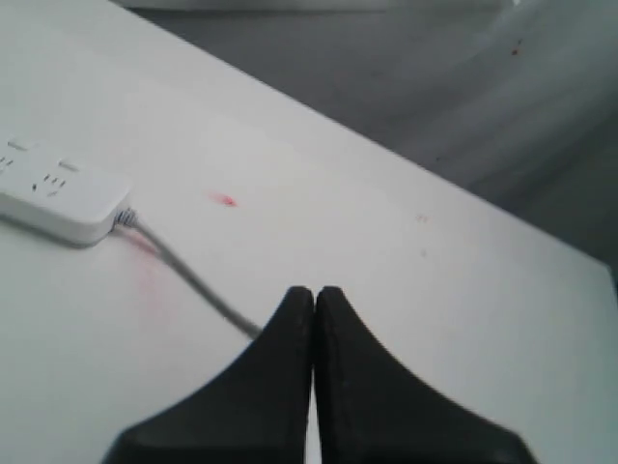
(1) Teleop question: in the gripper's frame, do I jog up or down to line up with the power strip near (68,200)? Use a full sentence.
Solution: To aim directly at the power strip near (68,200), the end effector must shift, in its own frame, down.
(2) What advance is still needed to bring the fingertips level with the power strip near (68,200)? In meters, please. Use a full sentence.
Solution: Moving straight along its axis, the tool tip reaches the level of the power strip near (68,200) after 0.255m.
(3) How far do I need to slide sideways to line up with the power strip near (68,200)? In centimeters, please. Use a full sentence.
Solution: The left/right displacement of the power strip near (68,200) relative to the tool tip is 18.6cm to the left.
